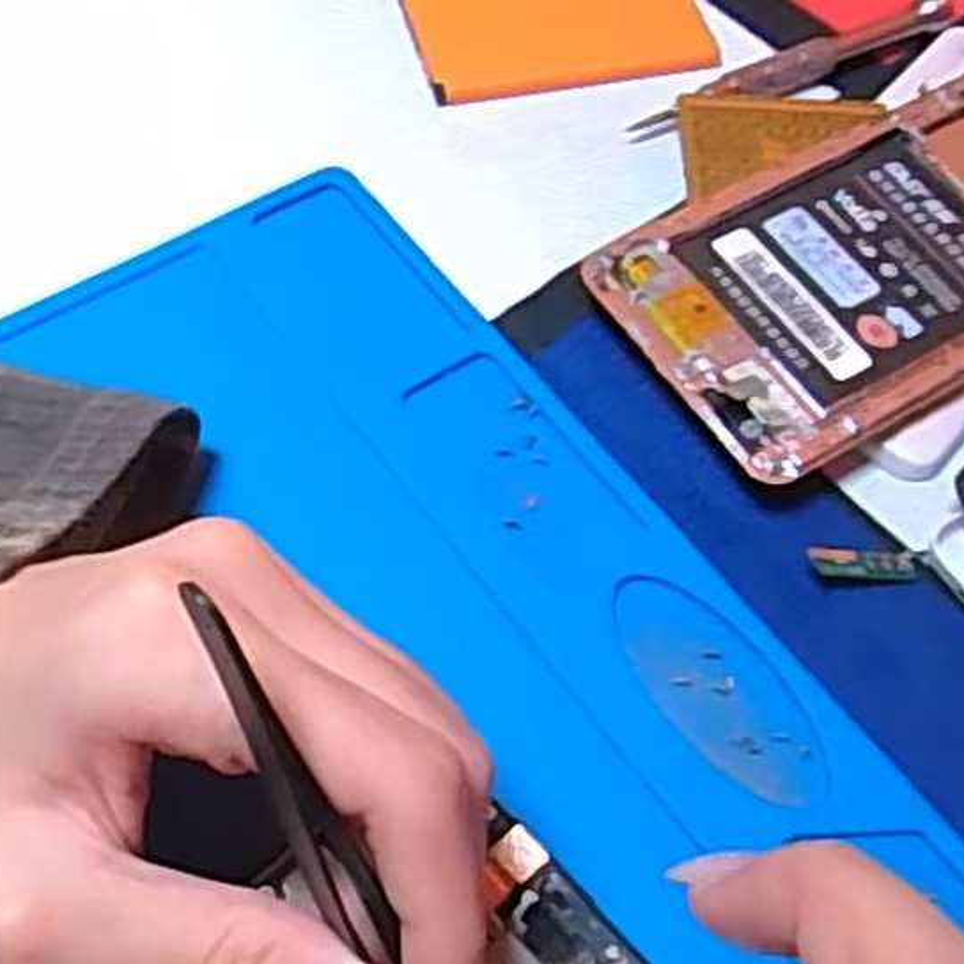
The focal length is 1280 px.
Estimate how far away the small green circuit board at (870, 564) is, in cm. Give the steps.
Edge pixels: (808, 563), (920, 567)
Actual size: about 2.4 cm
Size in pixels = sqrt((920 - 808)^2 + (567 - 563)^2) = 112 px
Distance = focal length * actual size / size in pixels = 1280 * 2.4 / 112 = 27.4 cm
